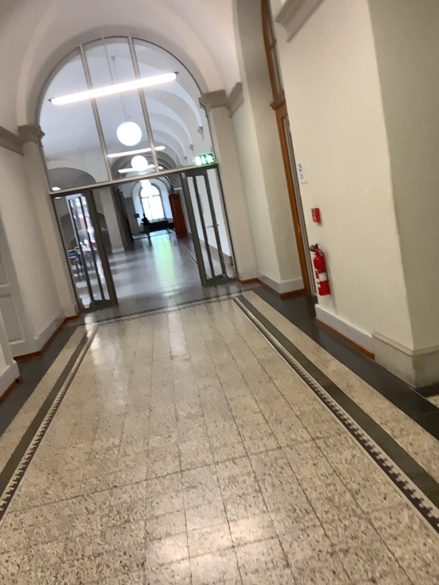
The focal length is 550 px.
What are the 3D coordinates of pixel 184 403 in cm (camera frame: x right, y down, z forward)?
(-27, 87, 431)

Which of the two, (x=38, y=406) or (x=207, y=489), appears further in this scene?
(x=38, y=406)

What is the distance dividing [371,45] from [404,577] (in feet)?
9.71

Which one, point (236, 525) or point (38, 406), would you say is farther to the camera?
point (38, 406)

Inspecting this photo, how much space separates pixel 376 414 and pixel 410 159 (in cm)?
165

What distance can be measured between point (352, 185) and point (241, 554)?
9.35 ft

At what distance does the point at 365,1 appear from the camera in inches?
134

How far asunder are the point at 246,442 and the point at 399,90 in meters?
2.43

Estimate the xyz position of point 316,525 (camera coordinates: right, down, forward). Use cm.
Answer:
(43, 104, 247)

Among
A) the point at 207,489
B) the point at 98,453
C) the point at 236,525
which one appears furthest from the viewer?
the point at 98,453

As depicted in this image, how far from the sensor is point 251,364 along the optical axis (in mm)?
4972

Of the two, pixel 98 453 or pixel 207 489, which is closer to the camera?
pixel 207 489

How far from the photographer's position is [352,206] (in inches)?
170

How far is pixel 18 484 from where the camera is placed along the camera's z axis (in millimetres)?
3475

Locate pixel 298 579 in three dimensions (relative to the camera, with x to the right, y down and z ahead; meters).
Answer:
(0.31, 1.12, 2.15)

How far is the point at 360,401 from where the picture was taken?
12.2 ft

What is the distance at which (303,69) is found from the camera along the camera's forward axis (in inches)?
193

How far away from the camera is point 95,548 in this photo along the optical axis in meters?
2.62

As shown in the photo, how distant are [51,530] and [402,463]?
6.00 feet

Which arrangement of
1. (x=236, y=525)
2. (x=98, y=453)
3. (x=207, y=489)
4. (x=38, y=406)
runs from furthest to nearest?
(x=38, y=406) > (x=98, y=453) > (x=207, y=489) > (x=236, y=525)

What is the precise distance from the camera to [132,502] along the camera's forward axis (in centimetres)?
298

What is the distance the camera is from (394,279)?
3.78 m

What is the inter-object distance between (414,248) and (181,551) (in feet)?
7.84
